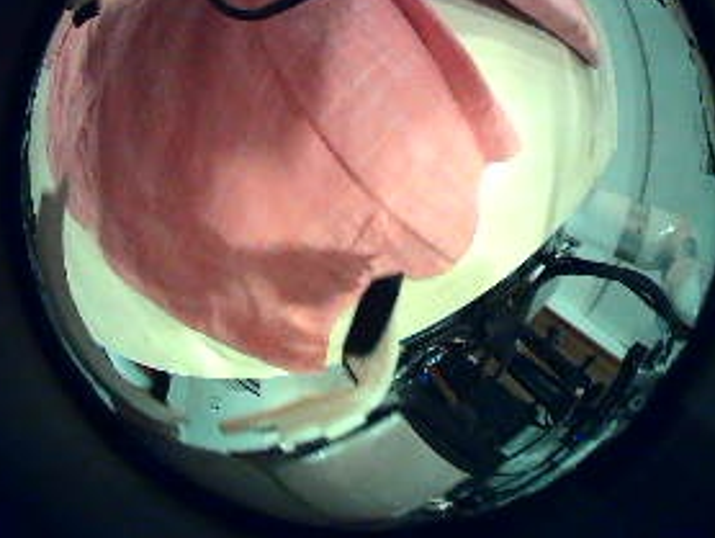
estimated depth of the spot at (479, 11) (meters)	0.022
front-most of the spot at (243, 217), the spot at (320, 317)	spot at (243, 217)
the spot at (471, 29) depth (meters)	0.030
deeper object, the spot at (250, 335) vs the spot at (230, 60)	spot at (250, 335)
